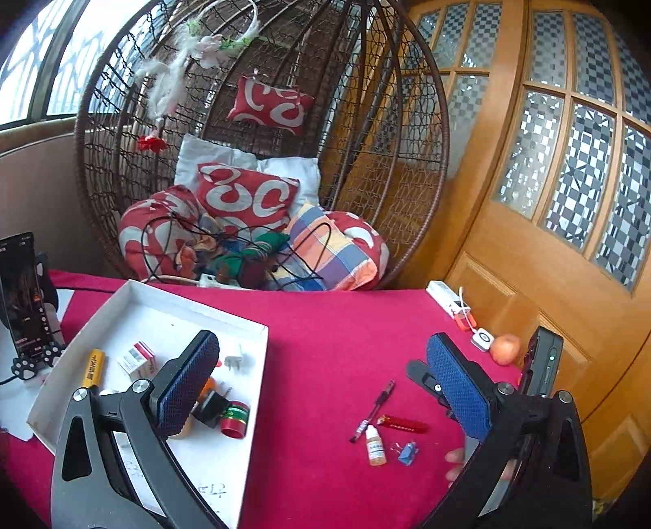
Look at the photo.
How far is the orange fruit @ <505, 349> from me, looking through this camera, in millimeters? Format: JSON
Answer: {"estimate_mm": 484}
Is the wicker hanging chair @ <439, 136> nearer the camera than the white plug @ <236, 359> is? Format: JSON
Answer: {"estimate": false}
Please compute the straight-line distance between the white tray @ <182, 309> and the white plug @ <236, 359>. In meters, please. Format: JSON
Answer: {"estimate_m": 0.123}
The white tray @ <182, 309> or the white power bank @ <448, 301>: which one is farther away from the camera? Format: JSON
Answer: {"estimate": "white power bank"}
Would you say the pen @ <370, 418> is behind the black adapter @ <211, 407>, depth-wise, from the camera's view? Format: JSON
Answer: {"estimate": true}
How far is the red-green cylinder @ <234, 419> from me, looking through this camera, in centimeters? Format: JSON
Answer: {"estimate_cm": 23.2}
